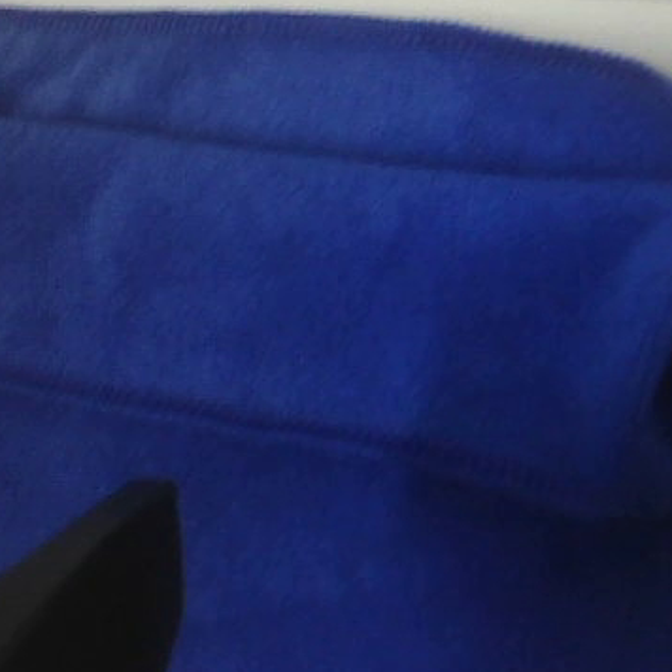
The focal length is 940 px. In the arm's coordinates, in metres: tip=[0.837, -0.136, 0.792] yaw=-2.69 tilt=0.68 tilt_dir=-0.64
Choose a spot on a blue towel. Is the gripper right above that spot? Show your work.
Blue towel: pixel (486, 572)
Going straight down, the gripper lands at: (539, 543)
Offset right in the image ≈ -0.009 m
Offset up in the image ≈ -0.005 m
Image right, in the arm's axes = (cos(yaw), sin(yaw)) = (cos(-2.69), sin(-2.69)) = (-0.900, -0.436)
Image up, in the arm's axes = (-sin(yaw), cos(yaw)) = (0.436, -0.900)
Move = offset right · image right + offset up · image up = -0.009 · (-0.900, -0.436) + (-0.005) · (0.436, -0.900) = (0.006, 0.008) m
Target = tip + move = (0.837, -0.136) + (0.006, 0.008) = (0.843, -0.128) m
Distance to move = √(0.006² + 0.008²) = 0.010 m
Lined up (within 0.02 m)? 0.010 < 0.02, so yes
